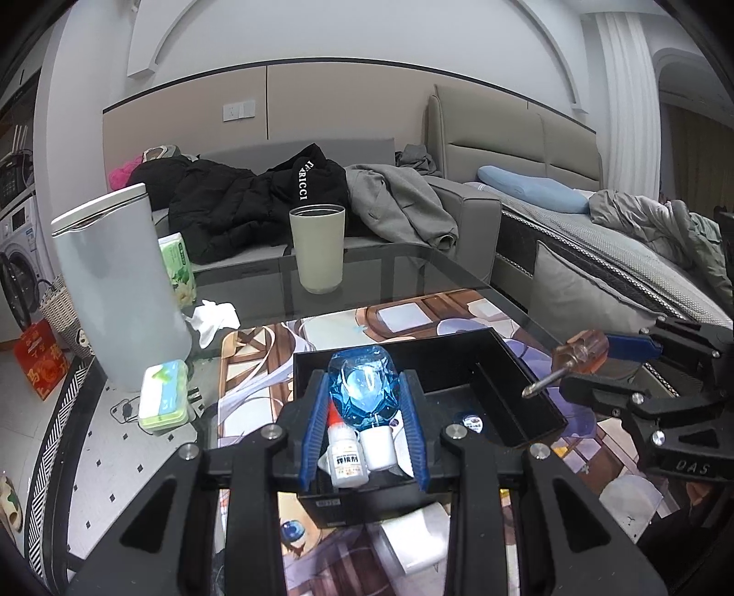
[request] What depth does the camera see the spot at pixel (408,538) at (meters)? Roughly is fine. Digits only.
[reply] 0.13
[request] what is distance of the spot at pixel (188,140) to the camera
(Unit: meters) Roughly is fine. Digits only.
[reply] 1.05
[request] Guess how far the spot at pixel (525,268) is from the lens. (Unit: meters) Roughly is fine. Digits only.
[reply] 0.97
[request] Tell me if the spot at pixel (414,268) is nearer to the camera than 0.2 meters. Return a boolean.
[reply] False
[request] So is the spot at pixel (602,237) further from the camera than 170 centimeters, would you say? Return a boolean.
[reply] False
